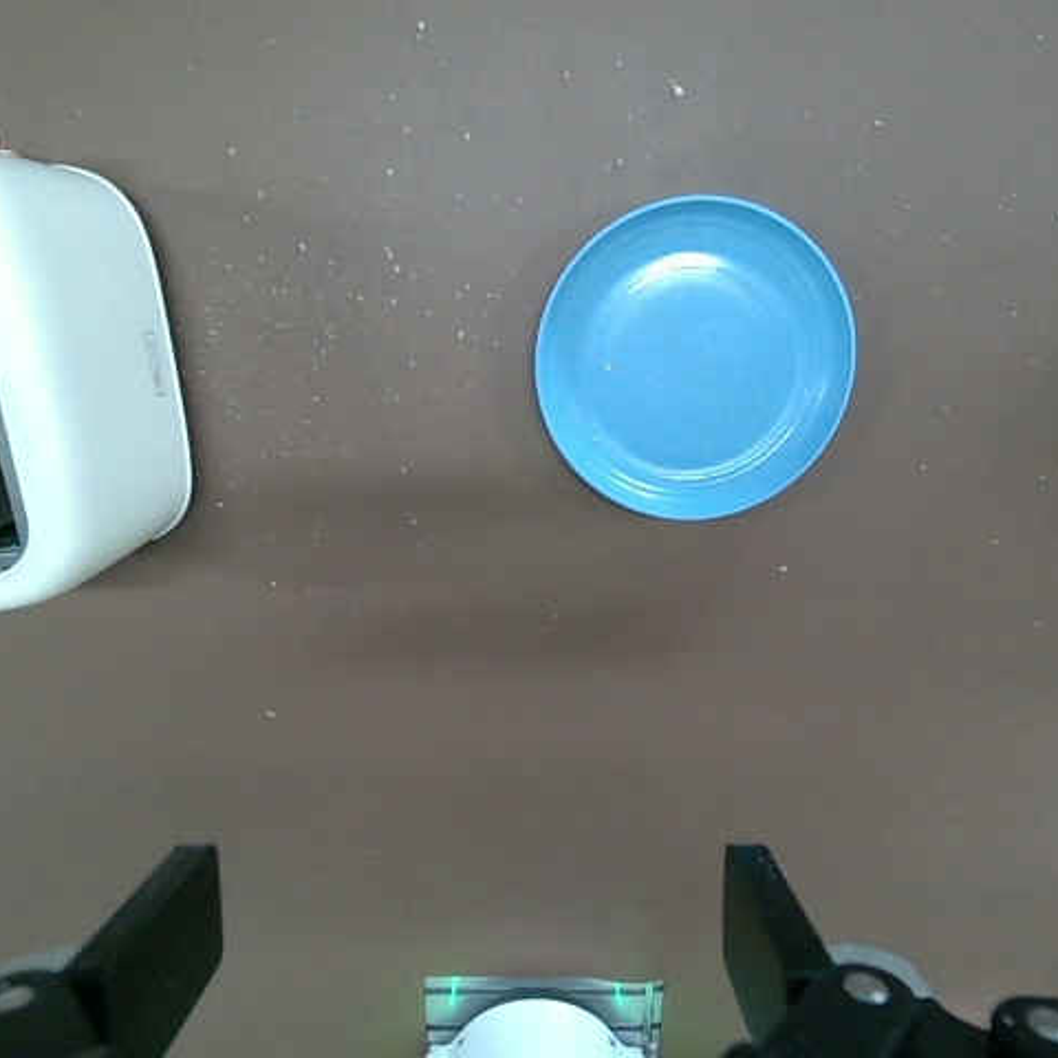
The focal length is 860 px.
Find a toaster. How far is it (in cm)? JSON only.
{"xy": [1, 276], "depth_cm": 37.9}
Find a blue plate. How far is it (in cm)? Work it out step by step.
Position in the image: (695, 340)
Edge pixels: (695, 197), (695, 519)
Size in pixels = 519 − 197 = 322 px
Actual size ≈ 19.7 cm
Depth = focal length × actual size ÷ size in pixels = 860 × 19.7 ÷ 322 = 52.6 cm
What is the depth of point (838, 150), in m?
0.514
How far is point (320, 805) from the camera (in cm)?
64.6
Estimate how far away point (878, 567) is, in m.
0.592
